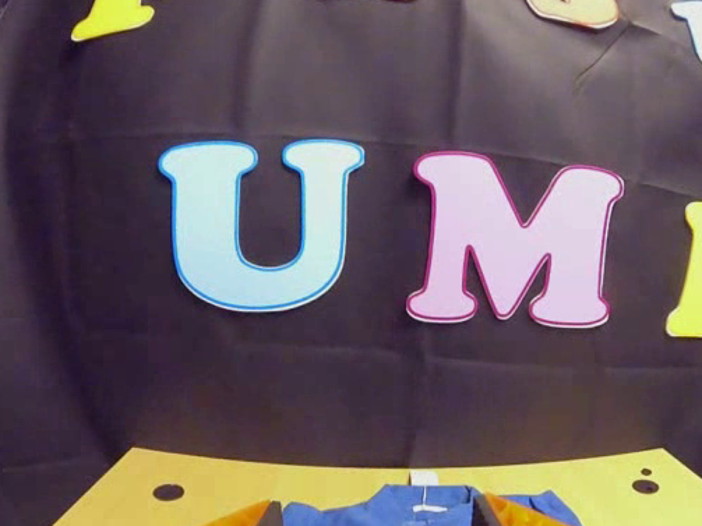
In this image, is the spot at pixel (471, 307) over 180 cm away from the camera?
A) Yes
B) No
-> B
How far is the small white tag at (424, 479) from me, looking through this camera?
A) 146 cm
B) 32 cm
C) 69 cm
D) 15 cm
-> C
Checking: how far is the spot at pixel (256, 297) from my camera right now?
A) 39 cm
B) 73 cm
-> B
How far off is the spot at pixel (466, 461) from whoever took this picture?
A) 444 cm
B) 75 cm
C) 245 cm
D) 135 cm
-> B
